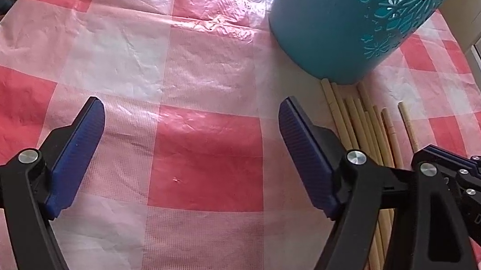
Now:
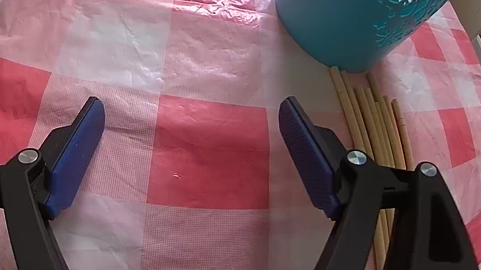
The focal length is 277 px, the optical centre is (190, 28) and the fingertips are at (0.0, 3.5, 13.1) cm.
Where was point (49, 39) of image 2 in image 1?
[55, 51]
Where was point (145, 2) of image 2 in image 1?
[145, 18]
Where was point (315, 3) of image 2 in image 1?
[306, 19]
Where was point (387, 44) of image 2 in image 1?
[375, 56]
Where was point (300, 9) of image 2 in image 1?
[292, 25]
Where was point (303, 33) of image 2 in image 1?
[295, 47]
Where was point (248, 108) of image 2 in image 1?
[242, 118]
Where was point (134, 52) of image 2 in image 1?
[135, 65]
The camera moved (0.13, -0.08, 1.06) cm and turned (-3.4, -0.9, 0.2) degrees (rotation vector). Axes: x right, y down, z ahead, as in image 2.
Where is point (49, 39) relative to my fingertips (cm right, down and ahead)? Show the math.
Same point in image 1: (55, 51)
Lens distortion: noticeable, but triangulation still works here
Without the rotation = (55, 51) rotated by (3.4, 0.9, -0.2) degrees = (61, 35)
Parallax in x = 61 - 49 = 12 px
Pixels from centre = 61 - 190 = -129 px
Depth = (focal length · move right - pixels from centre · move ahead) / parallax = (277 · 0.13 - (-129) · 1.06) / 12 = (36.01 - (-136.74)) / 12 = 172.75 / 12 = 14.4 cm
Right of the camera ≈ -8.1 cm
Down from the camera ≈ 0.6 cm
From the fingertips = (right, down, depth) - fingertips = (-8.1, 0.6, 14.4) - (0.0, 3.5, 13.1) = (-8.1, -2.9, 1.3) cm
Between the fingers? no
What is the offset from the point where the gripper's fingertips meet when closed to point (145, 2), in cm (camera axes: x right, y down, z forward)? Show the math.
Same point in image 1: (145, 18)
Lens distortion: small
Without the rotation = (145, 18) rotated by (3.4, 0.9, -0.2) degrees = (149, 2)
Parallax in x = 149 - 145 = 4 px, too small to triangulate
Depth by eye ≈ 17.2 cm
Right of the camera = (x - centre x) · depth / focal length = (145 - 190) · 17.2 / 277 = -2.8 cm
Down from the camera = (y - centre y) · depth / focal length = (2 - 28) · 17.2 / 277 = -1.6 cm
From the fingertips = (right, down, depth) - fingertips = (-2.8, -1.6, 17.2) - (0.0, 3.5, 13.1) = (-2.8, -5.1, 4.1) cm
Between the fingers? no
